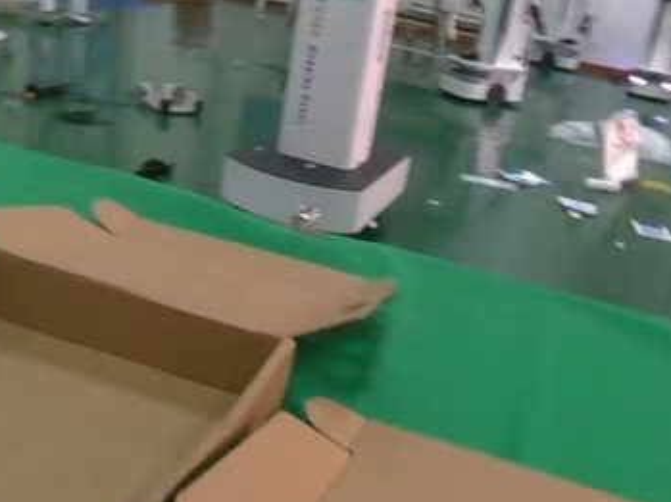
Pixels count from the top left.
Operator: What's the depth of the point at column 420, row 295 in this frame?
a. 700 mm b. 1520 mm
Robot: a
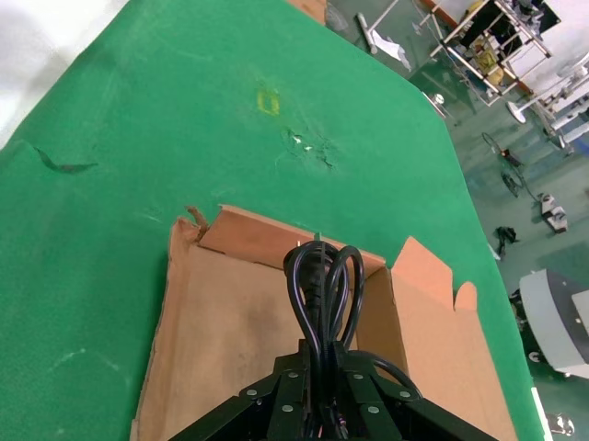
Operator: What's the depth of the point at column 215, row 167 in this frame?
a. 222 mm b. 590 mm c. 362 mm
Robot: c
